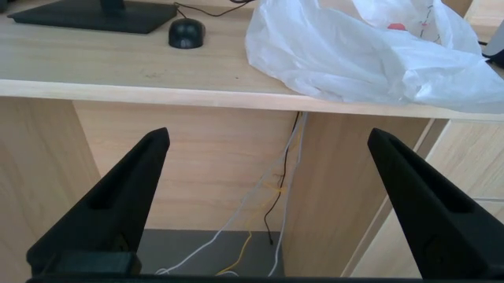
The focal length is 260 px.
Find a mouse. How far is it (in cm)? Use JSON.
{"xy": [186, 35], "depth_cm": 36.2}
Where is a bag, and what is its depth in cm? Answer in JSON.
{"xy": [336, 51], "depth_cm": 23.5}
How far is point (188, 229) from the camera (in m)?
1.124
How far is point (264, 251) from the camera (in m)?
1.064
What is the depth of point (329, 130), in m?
0.623
